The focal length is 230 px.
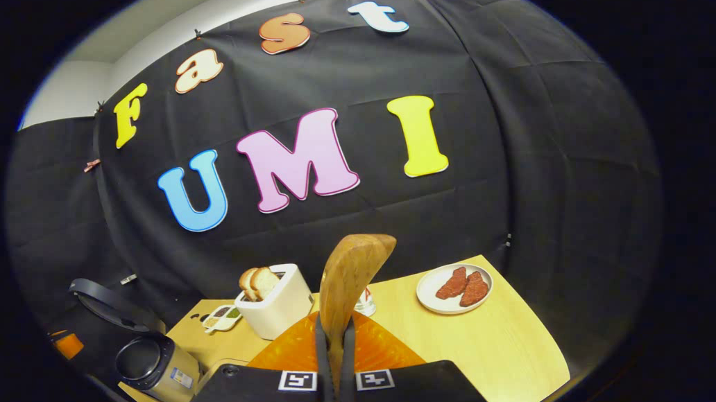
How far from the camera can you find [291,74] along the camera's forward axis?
651 mm

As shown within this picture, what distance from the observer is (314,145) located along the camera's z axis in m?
0.699

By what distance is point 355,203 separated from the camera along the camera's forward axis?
0.740 m

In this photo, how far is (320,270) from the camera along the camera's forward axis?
2.561 ft

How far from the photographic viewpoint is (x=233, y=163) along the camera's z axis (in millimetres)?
685

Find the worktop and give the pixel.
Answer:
(512, 352)

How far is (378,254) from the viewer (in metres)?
0.111

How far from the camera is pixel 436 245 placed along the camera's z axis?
778 mm

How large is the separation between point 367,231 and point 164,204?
0.799 metres

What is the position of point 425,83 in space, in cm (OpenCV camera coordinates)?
(25.6, -48.2, 67.7)

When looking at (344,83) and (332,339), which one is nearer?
(332,339)

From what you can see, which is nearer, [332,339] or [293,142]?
[332,339]

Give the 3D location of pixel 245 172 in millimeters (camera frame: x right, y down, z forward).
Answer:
(-389, -116, 701)

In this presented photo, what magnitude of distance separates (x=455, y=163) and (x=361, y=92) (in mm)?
424

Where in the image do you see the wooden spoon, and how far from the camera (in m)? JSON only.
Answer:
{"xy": [350, 280], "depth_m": 0.105}

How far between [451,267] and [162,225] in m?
1.054

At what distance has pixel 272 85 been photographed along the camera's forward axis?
652mm

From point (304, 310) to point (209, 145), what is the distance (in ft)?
2.333
